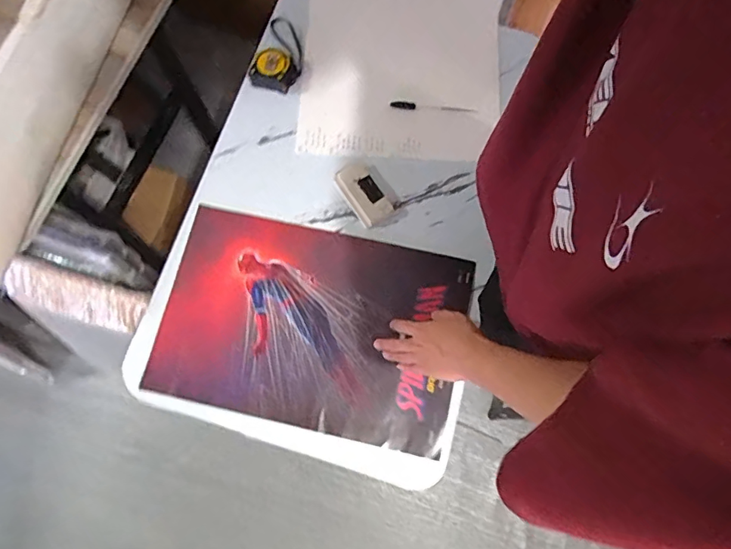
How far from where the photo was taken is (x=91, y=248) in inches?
35.76

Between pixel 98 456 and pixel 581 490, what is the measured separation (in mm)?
1435

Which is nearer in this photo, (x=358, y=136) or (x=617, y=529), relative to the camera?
(x=617, y=529)

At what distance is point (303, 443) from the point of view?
2.298ft

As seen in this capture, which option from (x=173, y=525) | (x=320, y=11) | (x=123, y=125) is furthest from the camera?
(x=173, y=525)

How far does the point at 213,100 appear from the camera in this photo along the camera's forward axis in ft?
4.817

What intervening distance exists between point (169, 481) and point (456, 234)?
1.141 metres

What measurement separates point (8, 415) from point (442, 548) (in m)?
1.242

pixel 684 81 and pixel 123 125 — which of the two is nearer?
pixel 684 81

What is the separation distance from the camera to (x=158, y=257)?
1.260 m

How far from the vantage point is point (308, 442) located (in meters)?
0.701

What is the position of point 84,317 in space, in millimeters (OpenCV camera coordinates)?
(-557, 85, 956)

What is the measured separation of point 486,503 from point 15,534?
1245 millimetres

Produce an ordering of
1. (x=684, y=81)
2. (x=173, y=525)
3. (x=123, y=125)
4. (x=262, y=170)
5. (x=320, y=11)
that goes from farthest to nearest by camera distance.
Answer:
(x=173, y=525), (x=123, y=125), (x=320, y=11), (x=262, y=170), (x=684, y=81)

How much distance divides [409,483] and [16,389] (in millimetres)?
1248

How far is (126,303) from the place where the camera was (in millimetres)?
914

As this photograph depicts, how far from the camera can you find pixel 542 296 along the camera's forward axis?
1.178 feet

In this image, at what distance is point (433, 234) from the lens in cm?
77.5

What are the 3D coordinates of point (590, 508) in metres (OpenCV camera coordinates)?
(0.115, 0.120, 0.247)

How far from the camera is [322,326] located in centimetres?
73.8

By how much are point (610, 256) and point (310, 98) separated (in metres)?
0.705

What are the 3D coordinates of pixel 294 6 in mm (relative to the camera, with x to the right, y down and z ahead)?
(-132, -500, 899)

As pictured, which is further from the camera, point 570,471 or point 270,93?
point 270,93
